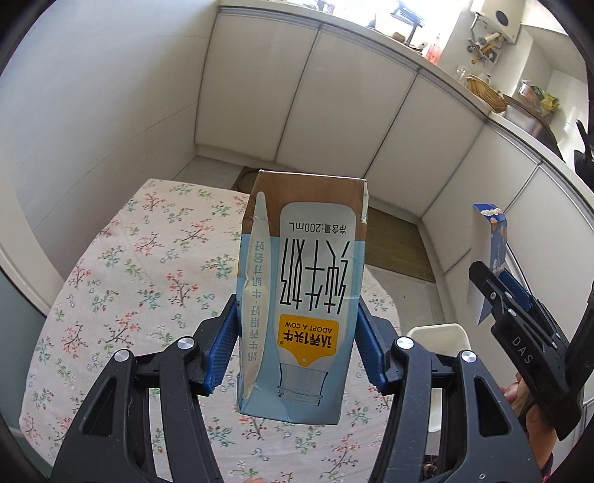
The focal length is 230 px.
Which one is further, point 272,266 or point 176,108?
point 176,108

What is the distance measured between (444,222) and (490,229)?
0.944 metres

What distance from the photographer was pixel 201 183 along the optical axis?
0.895 meters

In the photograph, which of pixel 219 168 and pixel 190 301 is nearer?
pixel 190 301

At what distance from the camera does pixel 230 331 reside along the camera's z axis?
0.089 meters

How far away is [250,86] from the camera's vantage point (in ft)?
2.405

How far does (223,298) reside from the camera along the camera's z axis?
0.332m

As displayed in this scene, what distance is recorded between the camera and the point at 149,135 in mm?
566

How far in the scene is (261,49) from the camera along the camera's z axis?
0.617 metres

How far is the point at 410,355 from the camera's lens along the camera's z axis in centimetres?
6.4

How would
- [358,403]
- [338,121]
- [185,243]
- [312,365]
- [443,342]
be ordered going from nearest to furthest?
[312,365], [358,403], [185,243], [443,342], [338,121]

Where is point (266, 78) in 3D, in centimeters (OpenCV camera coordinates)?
(-11.5, -62.7, 70.9)

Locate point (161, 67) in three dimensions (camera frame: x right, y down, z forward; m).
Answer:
(-0.402, -0.524, 0.440)

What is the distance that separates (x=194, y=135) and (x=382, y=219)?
1.001 meters

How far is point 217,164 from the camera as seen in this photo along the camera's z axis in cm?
101.0

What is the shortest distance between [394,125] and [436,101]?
22.7 cm

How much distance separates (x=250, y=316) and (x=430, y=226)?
115.3 centimetres
